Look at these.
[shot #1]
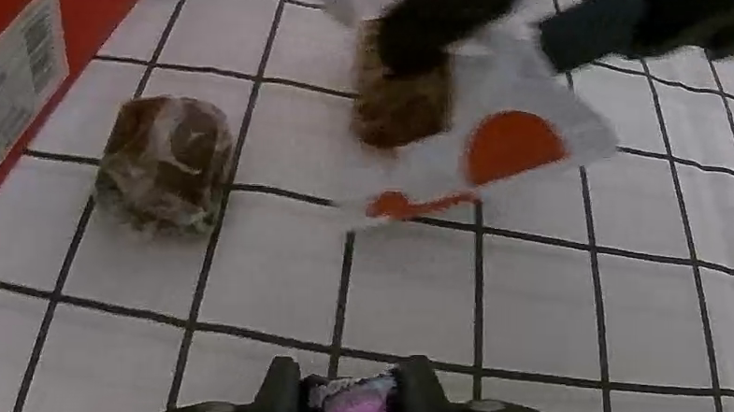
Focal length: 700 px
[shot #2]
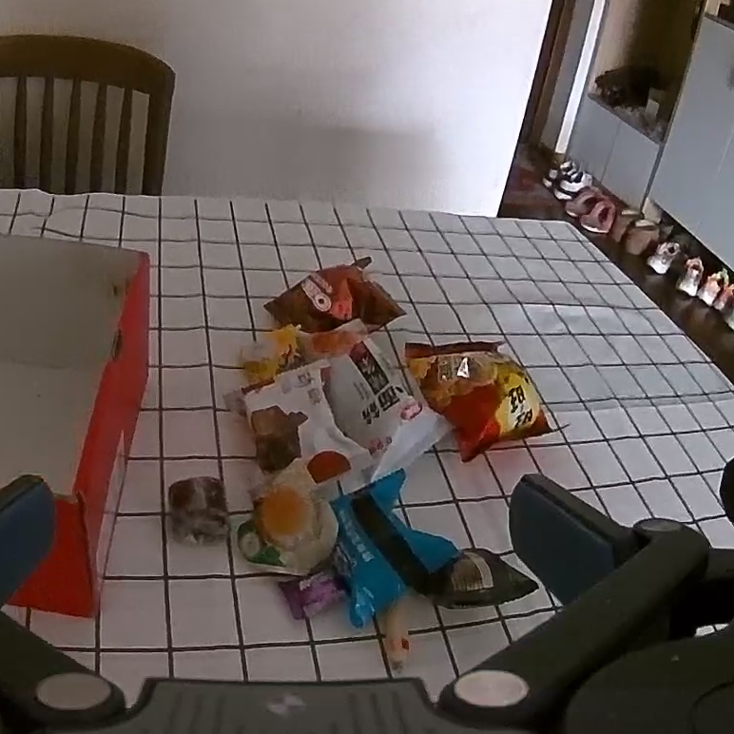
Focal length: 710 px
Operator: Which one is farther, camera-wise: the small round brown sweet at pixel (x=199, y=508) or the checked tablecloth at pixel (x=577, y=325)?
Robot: The checked tablecloth is the more distant one.
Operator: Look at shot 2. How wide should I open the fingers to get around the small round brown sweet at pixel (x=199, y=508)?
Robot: It measures about 0.034 meters.
